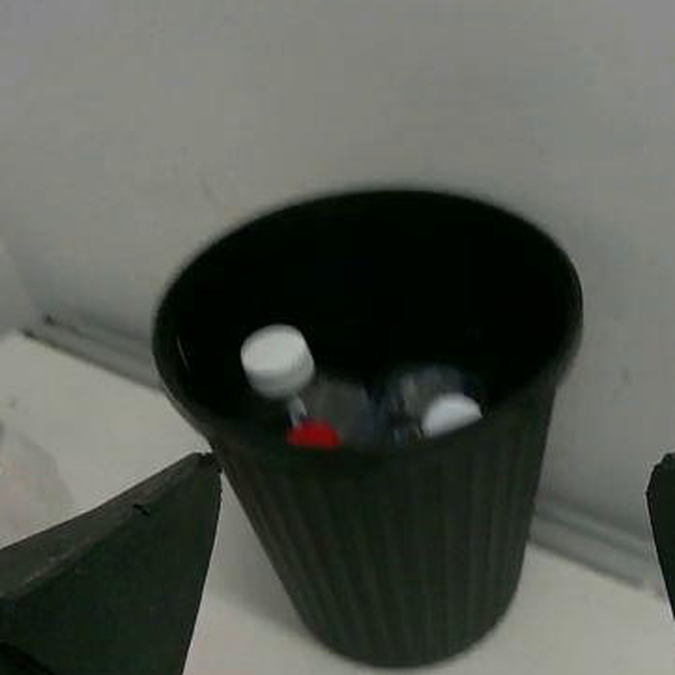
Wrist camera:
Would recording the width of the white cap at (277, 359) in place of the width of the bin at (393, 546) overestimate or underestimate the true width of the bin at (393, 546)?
Underestimate
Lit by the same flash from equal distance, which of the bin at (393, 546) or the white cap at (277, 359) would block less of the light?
The white cap
